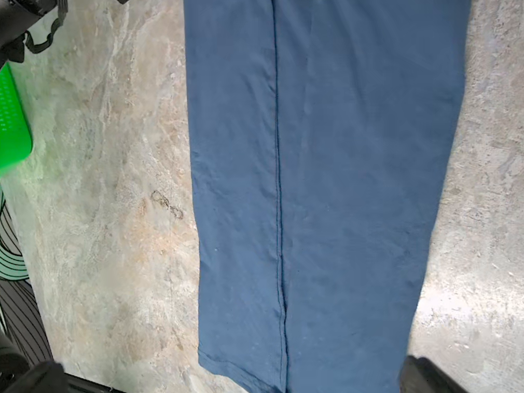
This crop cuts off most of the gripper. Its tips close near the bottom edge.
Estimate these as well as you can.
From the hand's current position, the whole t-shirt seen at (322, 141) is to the right.
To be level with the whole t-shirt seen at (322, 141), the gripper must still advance 20 cm.
